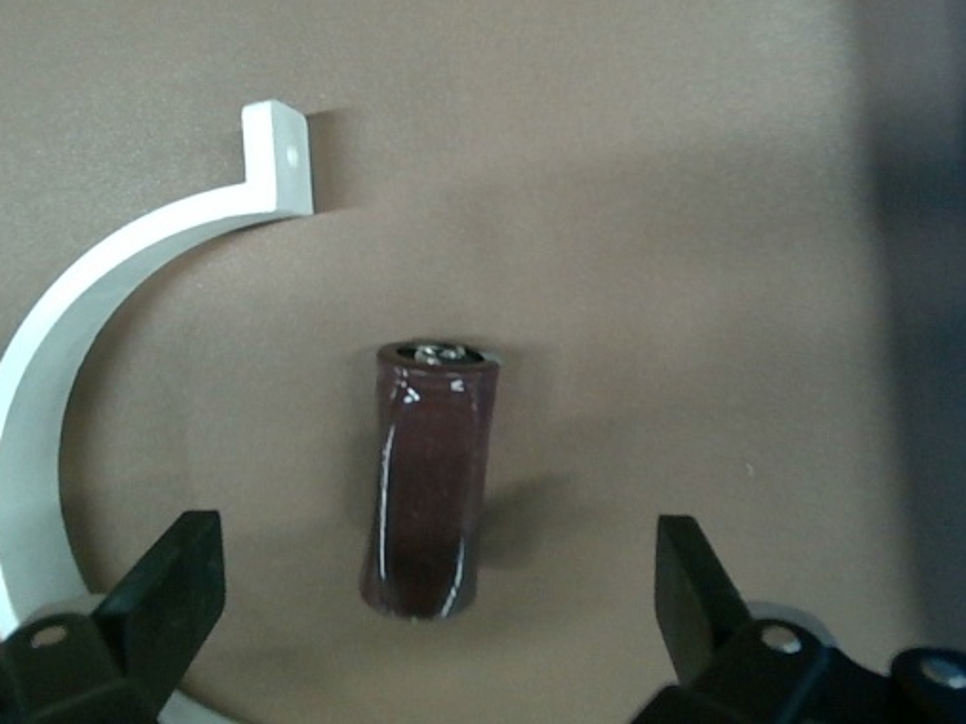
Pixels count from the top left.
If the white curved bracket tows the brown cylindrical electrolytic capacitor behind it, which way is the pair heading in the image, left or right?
left
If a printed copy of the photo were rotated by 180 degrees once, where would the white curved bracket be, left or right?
right
